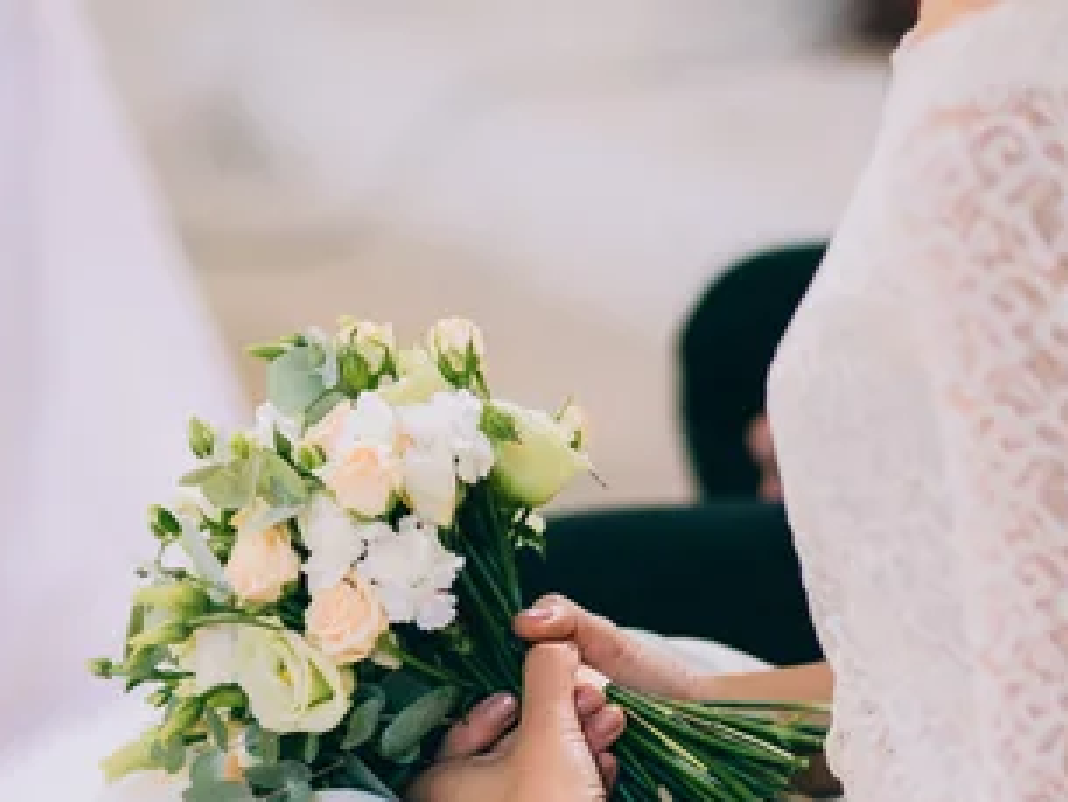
In the real world, the longest dimension of the white flower at (442, 453) is about 49 millimeters.
The depth of the white flower at (442, 453) is 1155 millimeters.
In terms of distance to the camera, between the lace sleeve and the floral bouquet in hands at (390, 607) the larger belongs to the floral bouquet in hands.
